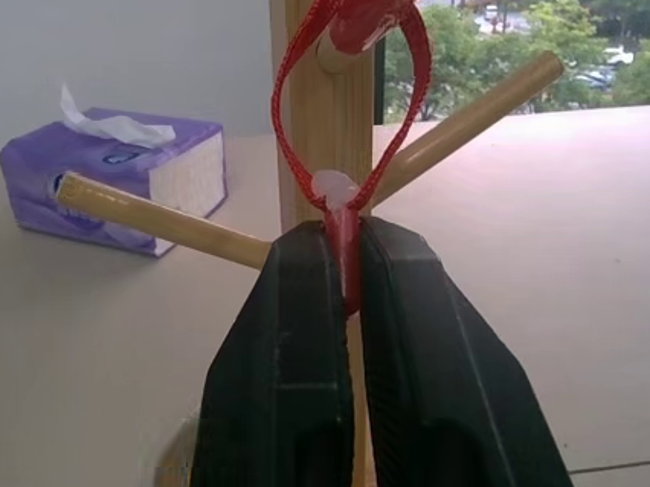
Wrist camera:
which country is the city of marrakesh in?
morocco
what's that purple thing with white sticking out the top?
it's a soft pack of tissues.
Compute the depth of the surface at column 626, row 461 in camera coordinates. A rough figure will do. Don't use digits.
Twenty-five centimetres.
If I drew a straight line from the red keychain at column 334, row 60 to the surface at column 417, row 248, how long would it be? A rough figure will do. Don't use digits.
Six centimetres.
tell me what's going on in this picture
a dark two-finger gripper is holding a red cord loop near a wooden stand with pegs, with a purple pack of tissues on a pale table and trees and parked cars outside the window.
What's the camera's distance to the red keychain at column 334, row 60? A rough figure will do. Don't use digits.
Twelve centimetres.
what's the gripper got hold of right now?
the red end of a looped cord
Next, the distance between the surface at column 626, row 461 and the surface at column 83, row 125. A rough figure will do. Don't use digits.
Thirty-eight centimetres.
